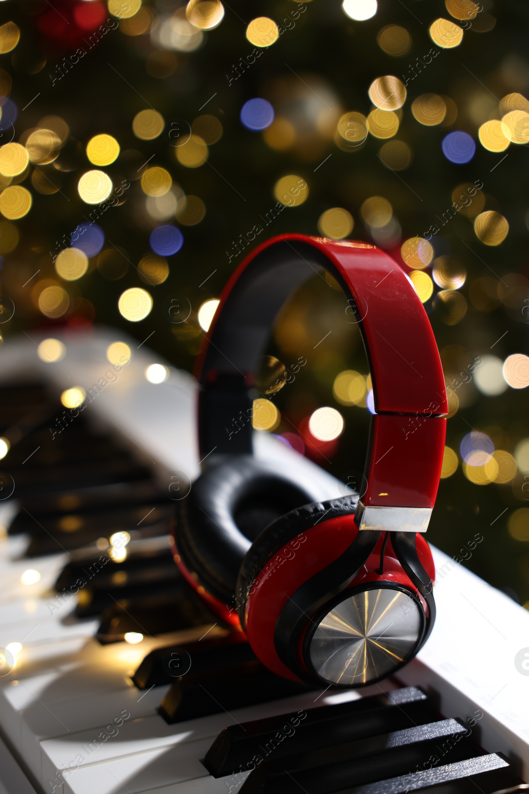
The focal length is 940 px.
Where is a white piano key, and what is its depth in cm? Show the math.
Position in the image: (79, 719)
Endpoints: (13, 741), (168, 687)
Size in pixels = √((168 - 13)² + (741 - 687)²) = 164 px
Real size ≈ 6.3 cm
Depth = focal length · real size / size in pixels = 940 · 6.3 / 164 = 36.1 cm
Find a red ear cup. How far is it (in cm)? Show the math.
Position in the image: (346, 615)
Endpoints: (245, 626), (430, 587)
Size in pixels = √((430 - 245)² + (626 - 587)²) = 189 px
Real size ≈ 6.6 cm
Depth = focal length · real size / size in pixels = 940 · 6.6 / 189 = 32.8 cm
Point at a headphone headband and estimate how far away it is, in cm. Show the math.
Position in the image: (386, 358)
Endpoints: (241, 265), (438, 480)
Size in pixels = √((438 - 241)² + (480 - 265)²) = 292 px
Real size ≈ 10.0 cm
Depth = focal length · real size / size in pixels = 940 · 10.0 / 292 = 32.2 cm
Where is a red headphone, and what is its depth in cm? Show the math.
Position in the image: (275, 520)
Endpoints: (319, 237), (319, 679)
Size in pixels = 679 - 237 = 442 px
Real size ≈ 15.4 cm
Depth = focal length · real size / size in pixels = 940 · 15.4 / 442 = 32.8 cm
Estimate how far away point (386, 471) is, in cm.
31.2
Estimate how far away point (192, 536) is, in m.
0.402
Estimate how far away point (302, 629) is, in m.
0.321
